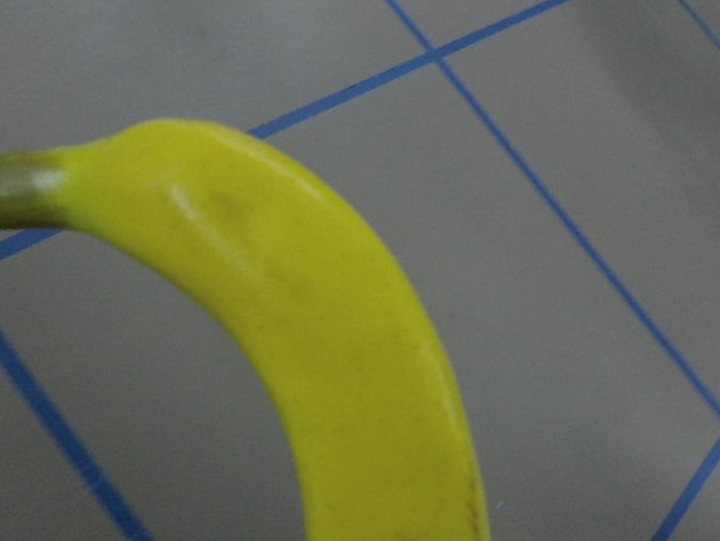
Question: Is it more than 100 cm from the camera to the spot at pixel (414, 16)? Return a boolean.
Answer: false

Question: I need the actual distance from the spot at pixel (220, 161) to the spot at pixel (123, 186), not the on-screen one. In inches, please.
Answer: 0.8 in

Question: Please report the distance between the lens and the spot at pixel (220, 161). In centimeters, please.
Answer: 12.1 cm

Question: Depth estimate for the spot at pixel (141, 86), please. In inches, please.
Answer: 15.7 in

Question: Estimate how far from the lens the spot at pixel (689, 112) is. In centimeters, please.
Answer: 71.1 cm

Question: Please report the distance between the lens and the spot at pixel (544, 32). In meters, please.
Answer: 0.634 m

